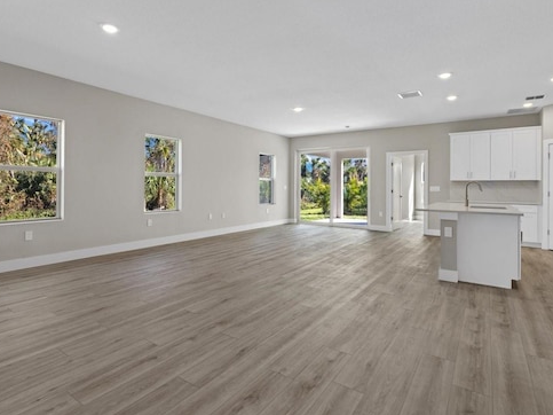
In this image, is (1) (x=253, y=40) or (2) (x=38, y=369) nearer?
(2) (x=38, y=369)

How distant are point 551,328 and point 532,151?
17.3ft

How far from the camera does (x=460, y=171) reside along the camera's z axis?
756 cm

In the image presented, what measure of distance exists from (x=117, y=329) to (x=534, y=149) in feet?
26.0

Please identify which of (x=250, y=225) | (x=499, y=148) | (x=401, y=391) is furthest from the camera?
(x=250, y=225)

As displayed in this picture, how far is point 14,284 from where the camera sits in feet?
11.9

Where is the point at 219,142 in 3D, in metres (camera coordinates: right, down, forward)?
(-1.40, -1.57, 7.66)

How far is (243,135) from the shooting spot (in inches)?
331

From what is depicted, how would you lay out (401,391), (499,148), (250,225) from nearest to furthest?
(401,391), (499,148), (250,225)

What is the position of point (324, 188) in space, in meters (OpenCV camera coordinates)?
(1.49, -0.62, 10.37)

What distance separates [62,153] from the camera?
476 centimetres

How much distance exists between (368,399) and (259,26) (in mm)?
3257

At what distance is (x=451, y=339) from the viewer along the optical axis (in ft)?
8.40

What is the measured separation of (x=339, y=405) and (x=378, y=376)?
399mm

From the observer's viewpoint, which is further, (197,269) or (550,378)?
(197,269)

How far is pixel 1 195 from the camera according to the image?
13.9ft

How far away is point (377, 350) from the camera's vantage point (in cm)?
237

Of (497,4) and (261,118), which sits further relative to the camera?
(261,118)

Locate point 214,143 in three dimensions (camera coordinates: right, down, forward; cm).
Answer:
(-148, -151, 753)

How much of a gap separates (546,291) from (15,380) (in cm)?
499

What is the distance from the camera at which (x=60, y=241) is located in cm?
475

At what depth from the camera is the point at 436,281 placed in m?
4.13

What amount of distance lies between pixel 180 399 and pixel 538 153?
25.7 feet
